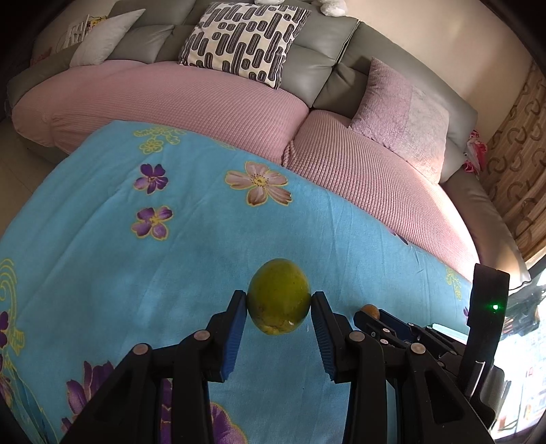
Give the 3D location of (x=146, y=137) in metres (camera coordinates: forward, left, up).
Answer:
(0.234, 0.189, 0.149)

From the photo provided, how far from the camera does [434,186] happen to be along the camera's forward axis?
0.59 meters

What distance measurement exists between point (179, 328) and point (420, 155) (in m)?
0.78

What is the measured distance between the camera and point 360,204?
14.51 inches

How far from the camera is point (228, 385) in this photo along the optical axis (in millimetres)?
133

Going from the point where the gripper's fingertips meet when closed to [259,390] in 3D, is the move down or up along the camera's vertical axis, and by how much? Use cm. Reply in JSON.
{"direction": "down", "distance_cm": 8.7}

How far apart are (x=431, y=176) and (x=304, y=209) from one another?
2.071 feet

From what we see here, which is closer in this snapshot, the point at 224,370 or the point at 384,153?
the point at 224,370

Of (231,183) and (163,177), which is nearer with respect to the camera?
(163,177)

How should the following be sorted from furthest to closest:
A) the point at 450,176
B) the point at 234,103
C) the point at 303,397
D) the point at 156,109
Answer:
the point at 450,176 → the point at 234,103 → the point at 156,109 → the point at 303,397

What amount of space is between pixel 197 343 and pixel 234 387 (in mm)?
102

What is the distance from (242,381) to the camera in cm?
13.9

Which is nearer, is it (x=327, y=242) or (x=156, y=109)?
(x=327, y=242)

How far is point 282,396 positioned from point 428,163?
30.60 inches

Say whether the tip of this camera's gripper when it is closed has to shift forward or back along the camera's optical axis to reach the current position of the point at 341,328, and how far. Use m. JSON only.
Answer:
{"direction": "back", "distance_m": 0.048}

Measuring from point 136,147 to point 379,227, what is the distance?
0.38m

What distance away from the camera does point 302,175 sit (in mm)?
366

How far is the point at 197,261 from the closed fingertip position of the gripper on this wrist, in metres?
0.09

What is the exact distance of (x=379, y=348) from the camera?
64mm

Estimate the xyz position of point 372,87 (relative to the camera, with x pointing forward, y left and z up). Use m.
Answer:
(0.532, -0.333, 0.536)

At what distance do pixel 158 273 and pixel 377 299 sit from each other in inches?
9.62

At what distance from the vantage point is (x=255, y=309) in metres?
0.11

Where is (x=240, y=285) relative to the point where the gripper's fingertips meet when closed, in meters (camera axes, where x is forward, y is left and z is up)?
(0.054, 0.033, -0.005)

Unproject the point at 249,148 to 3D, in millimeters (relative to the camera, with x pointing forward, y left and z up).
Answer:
(349, 50, 166)

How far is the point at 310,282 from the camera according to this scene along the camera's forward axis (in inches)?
8.38

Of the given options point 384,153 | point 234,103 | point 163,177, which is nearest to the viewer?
point 163,177

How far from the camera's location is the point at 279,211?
0.25 meters
